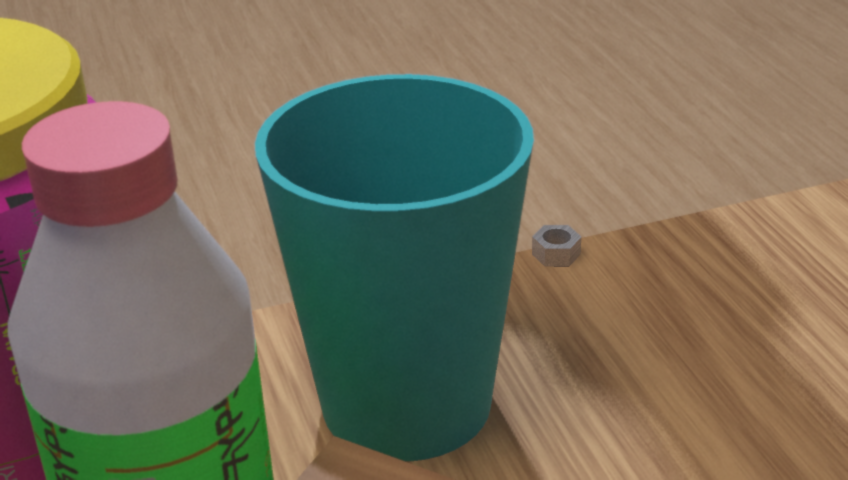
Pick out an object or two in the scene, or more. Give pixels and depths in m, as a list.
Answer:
- nut [556, 245]: 0.464 m
- cup [399, 267]: 0.332 m

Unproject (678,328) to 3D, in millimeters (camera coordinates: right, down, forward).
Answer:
(89, 31, 435)

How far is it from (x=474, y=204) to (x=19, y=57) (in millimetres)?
126

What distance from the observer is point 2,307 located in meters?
0.314

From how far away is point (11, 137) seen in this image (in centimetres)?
29.9

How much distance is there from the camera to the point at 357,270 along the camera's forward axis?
334mm

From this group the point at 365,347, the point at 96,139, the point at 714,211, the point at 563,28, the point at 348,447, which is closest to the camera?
the point at 96,139

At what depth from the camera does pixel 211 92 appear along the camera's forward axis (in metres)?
2.081

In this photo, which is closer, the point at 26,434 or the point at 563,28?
the point at 26,434

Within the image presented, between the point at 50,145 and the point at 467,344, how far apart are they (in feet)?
0.477

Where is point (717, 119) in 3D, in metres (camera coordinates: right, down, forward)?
(0.460, -0.189, 1.955)

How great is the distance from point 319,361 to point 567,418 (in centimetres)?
8.4

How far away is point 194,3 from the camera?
7.865 ft

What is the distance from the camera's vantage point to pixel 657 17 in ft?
7.494

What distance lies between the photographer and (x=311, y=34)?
7.426 feet

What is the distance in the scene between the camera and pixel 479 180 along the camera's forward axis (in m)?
0.384

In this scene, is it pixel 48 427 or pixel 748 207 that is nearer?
pixel 48 427

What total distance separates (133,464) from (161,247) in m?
0.050
